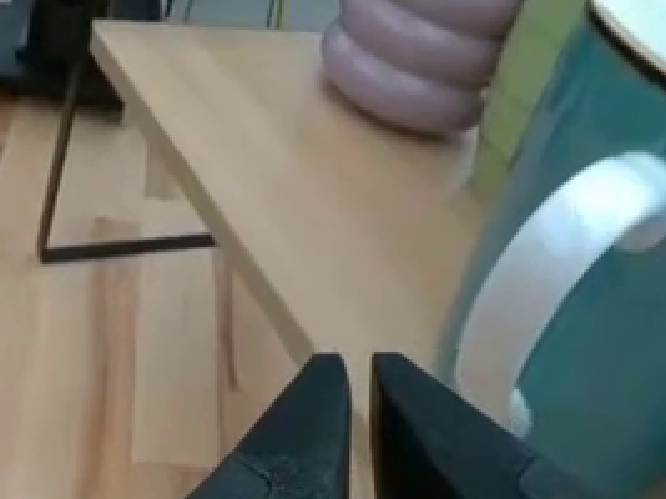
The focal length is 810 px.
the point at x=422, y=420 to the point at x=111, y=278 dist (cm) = 39.3
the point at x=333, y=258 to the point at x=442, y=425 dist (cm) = 20.2
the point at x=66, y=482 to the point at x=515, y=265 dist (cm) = 25.7
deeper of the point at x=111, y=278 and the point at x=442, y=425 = point at x=111, y=278
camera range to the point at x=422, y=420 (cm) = 8.5
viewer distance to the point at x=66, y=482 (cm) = 34.5
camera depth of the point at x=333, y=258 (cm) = 28.4
